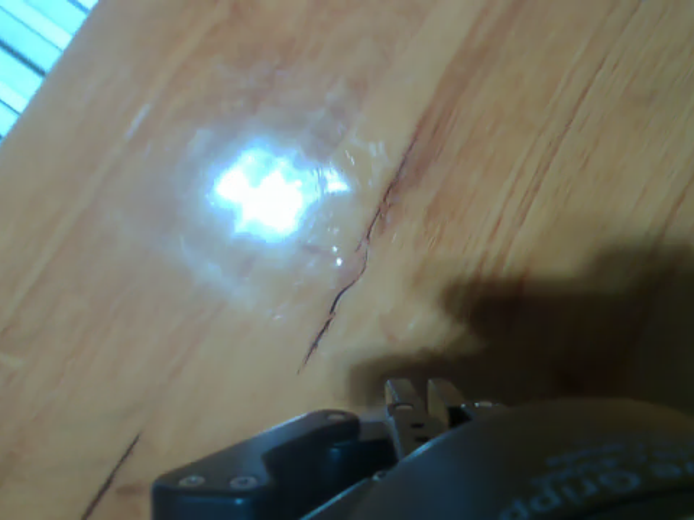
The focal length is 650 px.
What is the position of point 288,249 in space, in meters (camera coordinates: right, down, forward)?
(-0.035, -0.006, 0.388)

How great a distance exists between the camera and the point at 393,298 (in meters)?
0.389

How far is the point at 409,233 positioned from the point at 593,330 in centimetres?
12.1

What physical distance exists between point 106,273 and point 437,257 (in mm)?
198

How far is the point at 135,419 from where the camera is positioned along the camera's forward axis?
0.389 m

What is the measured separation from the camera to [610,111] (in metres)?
0.388

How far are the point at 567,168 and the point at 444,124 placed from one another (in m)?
0.076

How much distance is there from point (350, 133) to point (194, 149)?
0.093 m

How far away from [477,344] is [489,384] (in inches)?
0.98

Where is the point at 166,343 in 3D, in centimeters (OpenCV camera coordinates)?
(-10.8, 5.0, 38.8)

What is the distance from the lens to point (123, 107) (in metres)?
0.385

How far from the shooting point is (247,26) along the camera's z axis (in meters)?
0.385

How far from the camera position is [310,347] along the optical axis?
0.389 metres

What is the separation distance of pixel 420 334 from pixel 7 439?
0.257 metres

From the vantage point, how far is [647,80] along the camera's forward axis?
0.388 m

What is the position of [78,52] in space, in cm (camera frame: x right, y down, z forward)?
(-16.0, -12.4, 38.4)

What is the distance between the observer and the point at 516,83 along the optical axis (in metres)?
0.387

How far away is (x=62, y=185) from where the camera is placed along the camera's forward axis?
0.386 meters
